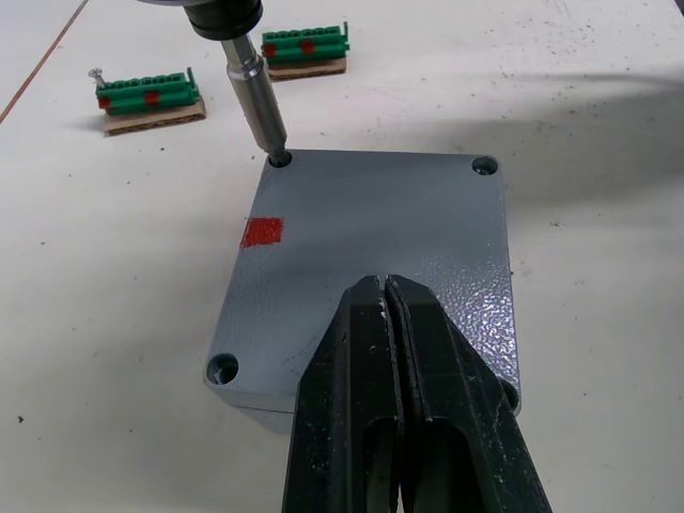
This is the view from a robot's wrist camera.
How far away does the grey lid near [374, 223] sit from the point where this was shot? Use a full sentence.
The grey lid near [374, 223] has a depth from the camera of 11.7 centimetres.

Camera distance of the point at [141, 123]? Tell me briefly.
The point at [141, 123] is at a depth of 21.4 centimetres.

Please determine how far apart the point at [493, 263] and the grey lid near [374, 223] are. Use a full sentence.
A straight line from the point at [493, 263] to the grey lid near [374, 223] would be 3.3 centimetres long.

